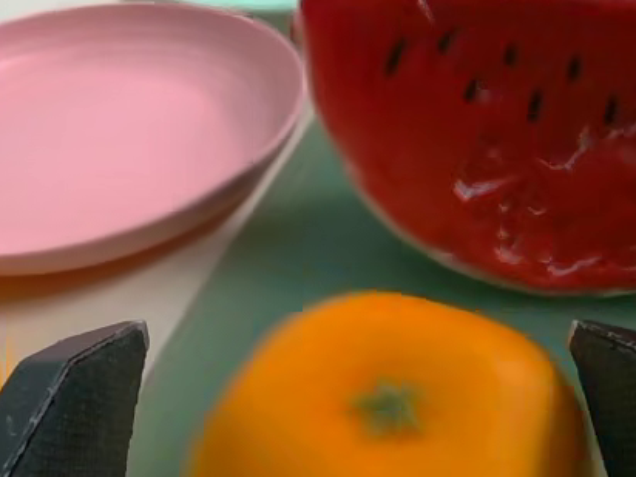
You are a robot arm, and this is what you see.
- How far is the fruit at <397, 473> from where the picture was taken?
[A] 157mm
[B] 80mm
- B
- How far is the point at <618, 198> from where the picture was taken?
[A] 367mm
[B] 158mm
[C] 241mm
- B
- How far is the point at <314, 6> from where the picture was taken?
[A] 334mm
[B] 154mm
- B
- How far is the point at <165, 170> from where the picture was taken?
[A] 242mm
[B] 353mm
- A
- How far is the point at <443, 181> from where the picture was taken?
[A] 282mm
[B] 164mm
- B
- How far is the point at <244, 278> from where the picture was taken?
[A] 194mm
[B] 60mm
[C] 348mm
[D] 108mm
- A
